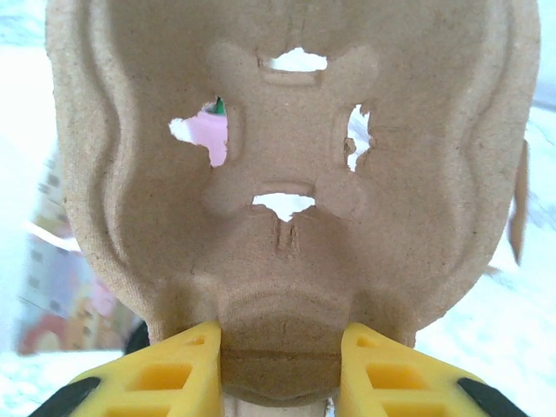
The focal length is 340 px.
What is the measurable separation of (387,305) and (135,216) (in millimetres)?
71

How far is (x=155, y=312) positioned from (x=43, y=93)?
0.62 m

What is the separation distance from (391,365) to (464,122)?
56 millimetres

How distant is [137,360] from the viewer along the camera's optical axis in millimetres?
71

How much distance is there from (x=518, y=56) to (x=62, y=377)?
1.670 feet

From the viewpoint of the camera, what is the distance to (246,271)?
0.306ft

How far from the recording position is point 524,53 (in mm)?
73

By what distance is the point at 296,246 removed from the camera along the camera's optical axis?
3.84 inches

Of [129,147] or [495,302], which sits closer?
[129,147]

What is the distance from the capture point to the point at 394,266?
0.09m

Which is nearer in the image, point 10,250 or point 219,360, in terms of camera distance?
point 219,360

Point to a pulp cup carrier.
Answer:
(287, 131)

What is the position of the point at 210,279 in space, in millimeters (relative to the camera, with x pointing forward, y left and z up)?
(97, 19, -19)

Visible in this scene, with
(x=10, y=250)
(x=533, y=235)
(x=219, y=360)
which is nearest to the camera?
(x=219, y=360)

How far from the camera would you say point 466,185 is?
0.08m

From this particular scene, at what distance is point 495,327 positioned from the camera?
1.520 feet

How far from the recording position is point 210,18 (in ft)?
0.28

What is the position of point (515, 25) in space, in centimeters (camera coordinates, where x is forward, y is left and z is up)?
(7.2, -5.0, 3.9)
